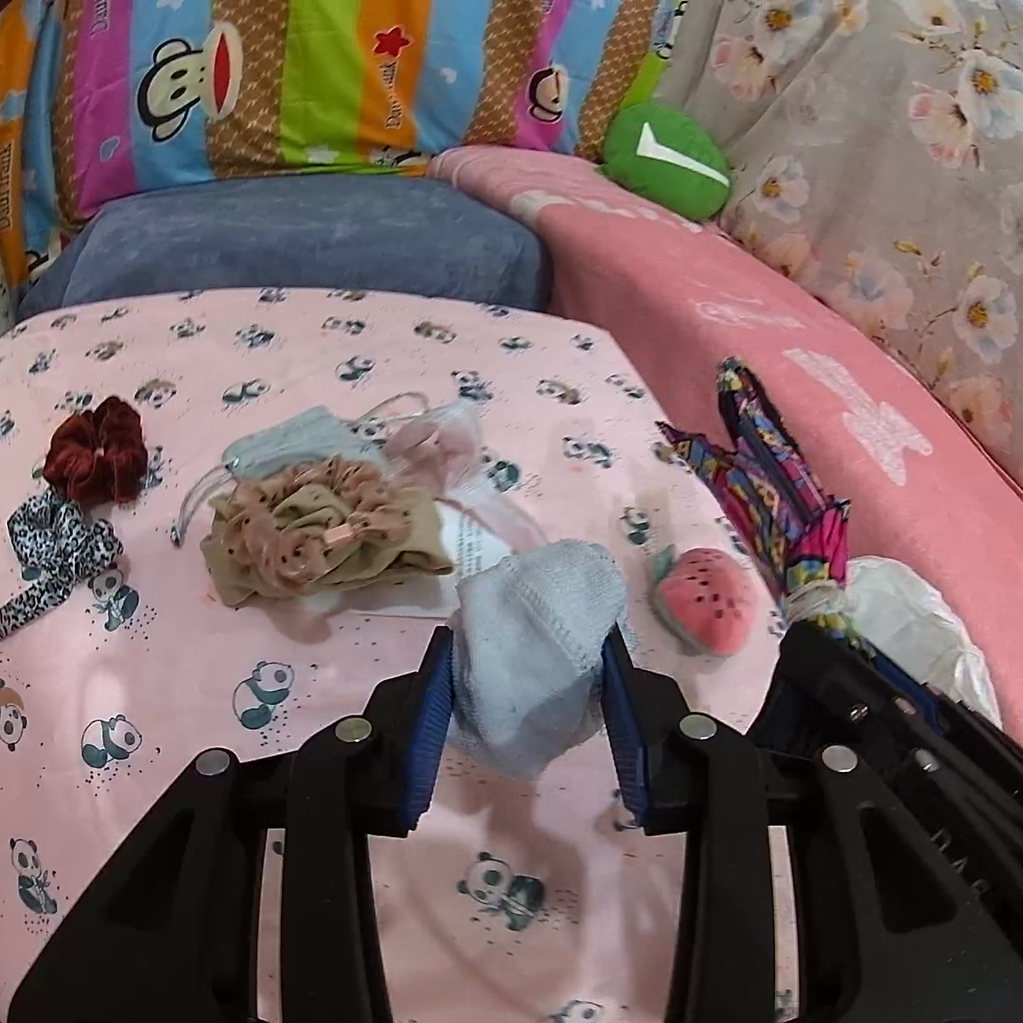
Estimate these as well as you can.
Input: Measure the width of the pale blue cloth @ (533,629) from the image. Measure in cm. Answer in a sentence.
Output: A gripper closing on the pale blue cloth @ (533,629) needs an opening of about 3.4 cm.
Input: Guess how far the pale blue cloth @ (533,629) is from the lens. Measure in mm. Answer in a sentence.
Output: In this image, the depth of the pale blue cloth @ (533,629) is roughly 107 mm.
